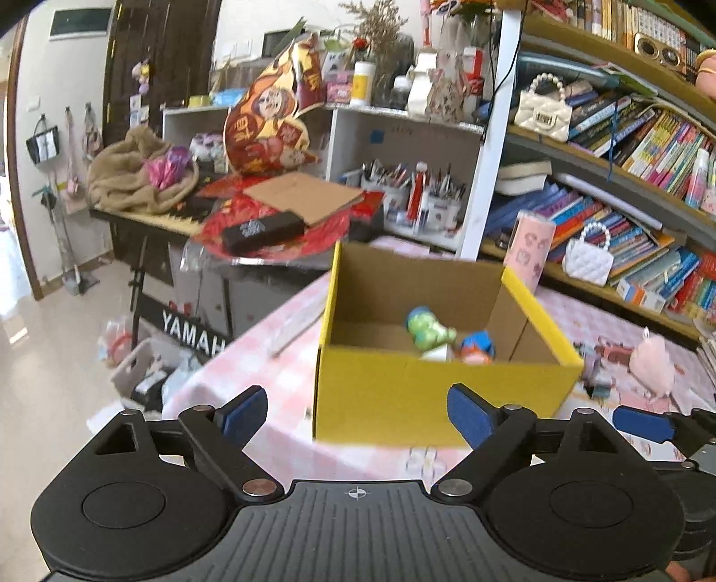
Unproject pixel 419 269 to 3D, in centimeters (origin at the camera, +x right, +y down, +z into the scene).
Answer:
(7.9, -5.3, 43.3)

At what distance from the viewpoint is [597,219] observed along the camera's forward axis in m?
0.644

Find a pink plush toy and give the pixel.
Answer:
(651, 363)

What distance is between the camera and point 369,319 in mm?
474

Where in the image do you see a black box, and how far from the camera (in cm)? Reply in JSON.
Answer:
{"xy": [264, 231], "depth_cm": 60.7}

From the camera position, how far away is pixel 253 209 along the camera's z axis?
2.341 ft

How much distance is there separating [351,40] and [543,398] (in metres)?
1.094

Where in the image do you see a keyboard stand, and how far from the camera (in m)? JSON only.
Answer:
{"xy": [188, 331], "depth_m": 1.024}

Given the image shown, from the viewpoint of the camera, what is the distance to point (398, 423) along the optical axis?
0.926 ft

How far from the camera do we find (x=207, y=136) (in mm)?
1030

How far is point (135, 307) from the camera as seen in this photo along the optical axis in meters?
1.119

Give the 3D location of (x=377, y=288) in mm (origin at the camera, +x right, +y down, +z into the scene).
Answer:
(25, -28, 448)

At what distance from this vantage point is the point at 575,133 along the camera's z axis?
0.559m

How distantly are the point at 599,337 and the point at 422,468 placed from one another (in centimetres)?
49.6

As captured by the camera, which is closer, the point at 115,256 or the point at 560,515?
the point at 560,515

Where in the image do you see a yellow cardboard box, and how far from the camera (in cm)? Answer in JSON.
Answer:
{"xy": [430, 394], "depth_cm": 26.0}

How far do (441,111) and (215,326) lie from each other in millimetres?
1180

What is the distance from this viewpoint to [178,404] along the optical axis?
35.7cm

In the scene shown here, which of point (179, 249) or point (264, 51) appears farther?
point (264, 51)

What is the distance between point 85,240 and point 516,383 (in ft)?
8.679

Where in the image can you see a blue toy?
(478,344)
